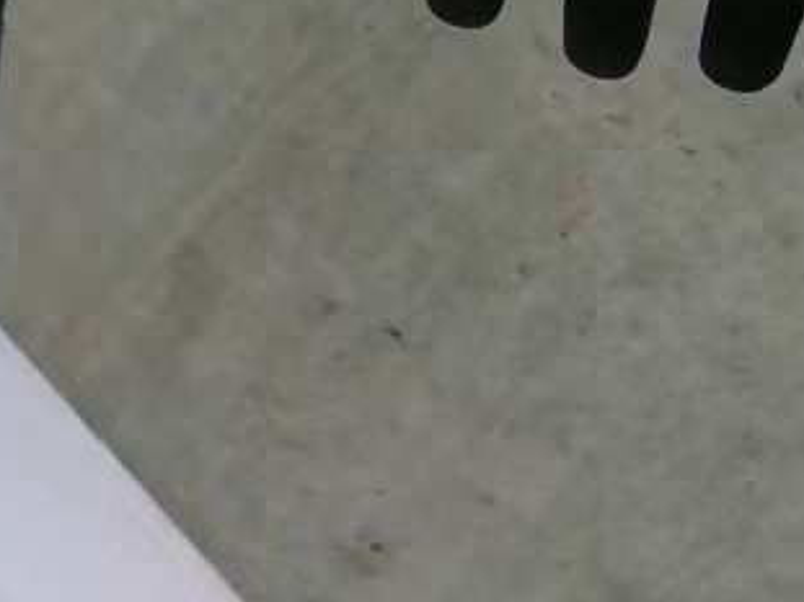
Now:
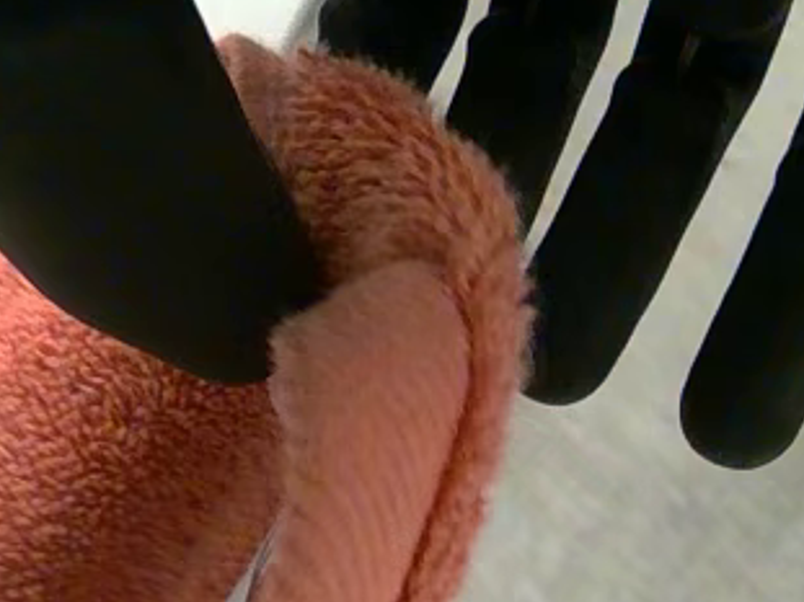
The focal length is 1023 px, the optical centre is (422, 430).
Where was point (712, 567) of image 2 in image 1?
[330, 88]
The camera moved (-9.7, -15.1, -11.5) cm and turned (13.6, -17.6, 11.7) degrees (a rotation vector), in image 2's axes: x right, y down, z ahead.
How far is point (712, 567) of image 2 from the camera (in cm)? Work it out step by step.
Match in image 1: (330, 88)
Lens distortion: small
Corrected for the turn = (330, 88) rotated by (-13.6, 17.6, -11.7) degrees = (603, 333)
Parallax in y = 333 - 567 = -234 px
Pixels from centre = 333 - 430 = -97 px
Depth = (focal length * move down - pixels from centre * move ahead) / parallax = (1023 * (-15.1) - (-97) * (-11.5)) / (-234) = (-15447.3 - 1115.5) / (-234) = -16562.8 / (-234) = 70.8 cm
